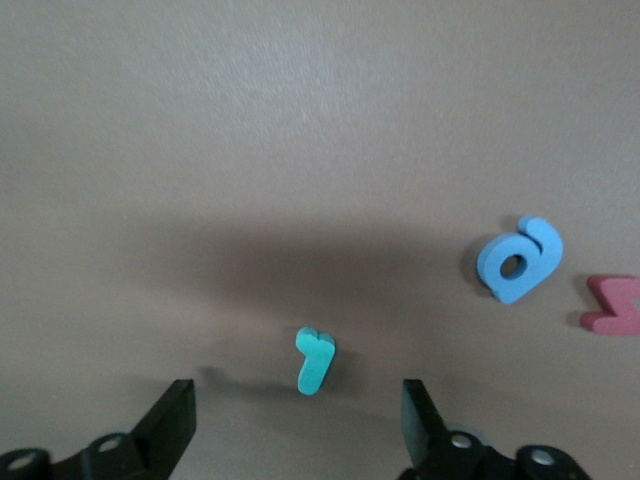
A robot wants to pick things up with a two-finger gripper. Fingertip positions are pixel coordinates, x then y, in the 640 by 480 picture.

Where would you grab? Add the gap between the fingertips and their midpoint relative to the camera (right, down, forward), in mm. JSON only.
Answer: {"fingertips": [[482, 213], [545, 298]], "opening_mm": 46, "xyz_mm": [78, 5, 157]}

